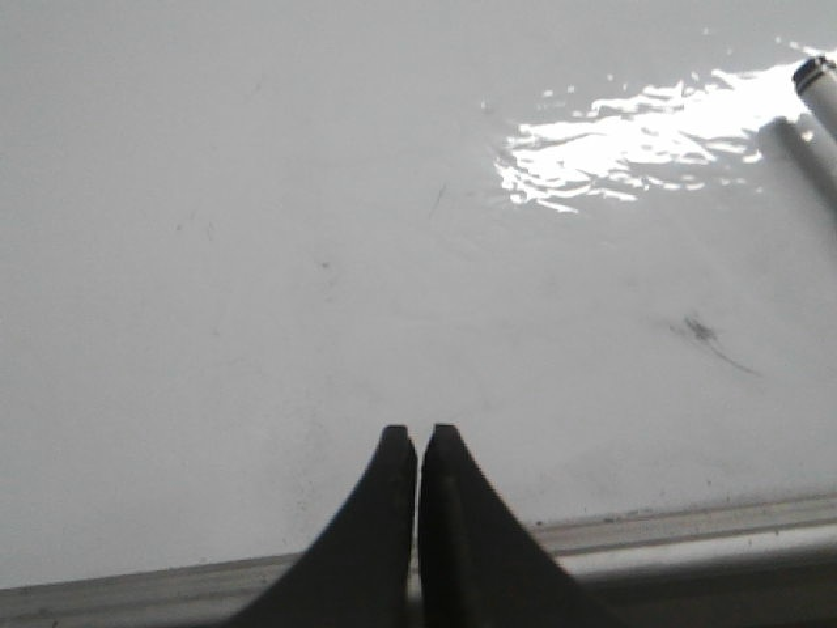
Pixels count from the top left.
finger-to-marker located at (x=815, y=79) gap (m): 0.219
